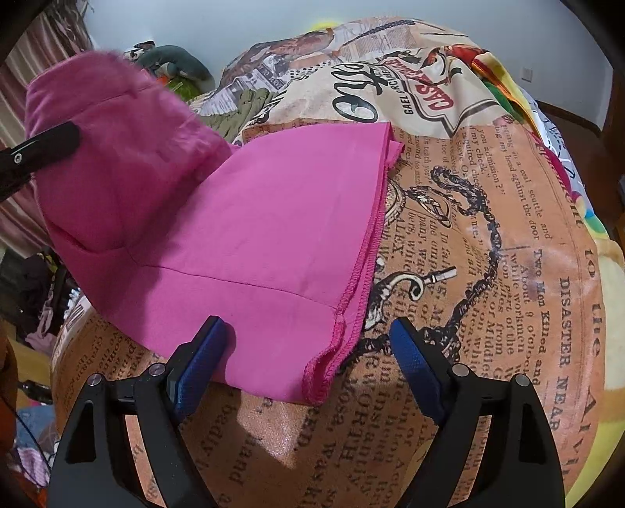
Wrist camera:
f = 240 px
From the lens, the bedspread at <488, 274> is about 13 cm away.
The vector from the pink pants at <266, 235> to pixel <192, 186> has a length of 10 cm.
As the crow flies, the bedspread at <488, 274> to pixel <421, 322> is 7 cm.
